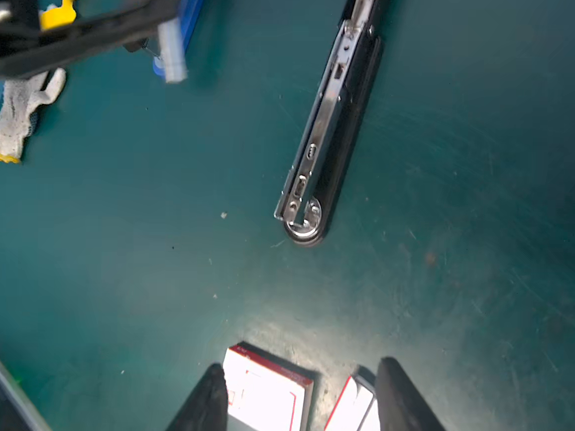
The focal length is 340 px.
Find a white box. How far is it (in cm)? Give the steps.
Location: (268, 391)
Endpoints: (250, 425), (279, 365)
Span in pixels = √((279 - 250)² + (425 - 365)²) = 67 px
True span ≈ 4.3 cm
Distance from the camera = focal length × true span / span in pixels = 340 × 4.3 / 67 = 21.8 cm
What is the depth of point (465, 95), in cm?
21.6
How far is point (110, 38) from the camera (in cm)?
14.9
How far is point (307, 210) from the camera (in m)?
0.241
